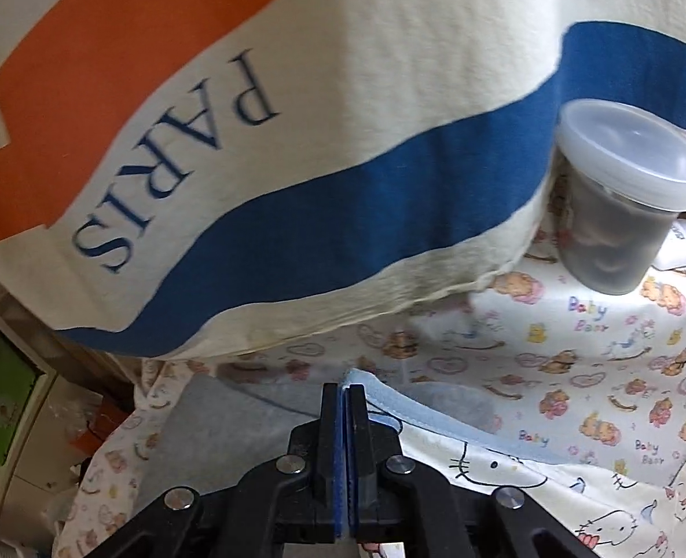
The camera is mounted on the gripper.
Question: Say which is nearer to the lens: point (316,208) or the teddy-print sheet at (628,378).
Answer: point (316,208)

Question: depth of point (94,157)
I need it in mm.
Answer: 120 mm

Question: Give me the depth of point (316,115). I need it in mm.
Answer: 135 mm

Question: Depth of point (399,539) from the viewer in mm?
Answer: 61 mm

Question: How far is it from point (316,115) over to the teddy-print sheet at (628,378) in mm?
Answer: 322 mm

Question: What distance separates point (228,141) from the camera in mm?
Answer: 154 mm

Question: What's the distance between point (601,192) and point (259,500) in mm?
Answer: 216 mm

